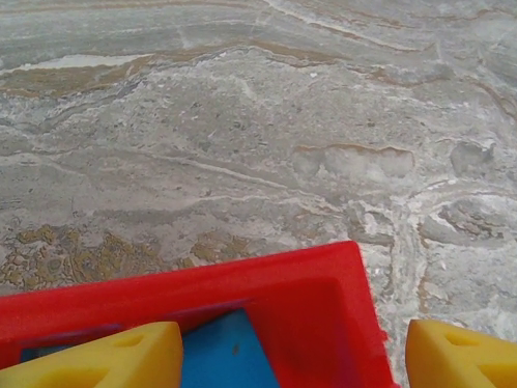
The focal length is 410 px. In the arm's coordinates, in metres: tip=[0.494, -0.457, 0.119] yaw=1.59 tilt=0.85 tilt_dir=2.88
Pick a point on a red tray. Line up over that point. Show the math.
Red tray: pixel (306, 299)
Spot straight below the gripper: (248, 345)
Offset right in the picture ~ 0.009 m
Offset up in the picture ~ 0.012 m
Picture right, in the arm's axes = (cos(yaw), sin(yaw)) = (cos(1.59), sin(1.59)) = (-0.019, 1.000)
Picture up, in the arm's axes = (-sin(yaw), cos(yaw)) = (-1.000, -0.019)
Move = offset right * picture right + offset up * picture up = 0.009 * (-0.019, 1.000) + 0.012 * (-1.000, -0.019) = (-0.012, 0.009) m
Goal = tip + move = (0.494, -0.457) + (-0.012, 0.009) = (0.482, -0.448) m
Length of the move = sqrt((-0.012)**2 + 0.009**2) = 0.015 m
Lined up to begin with (within 0.02 m)? 0.015 < 0.02, so yes
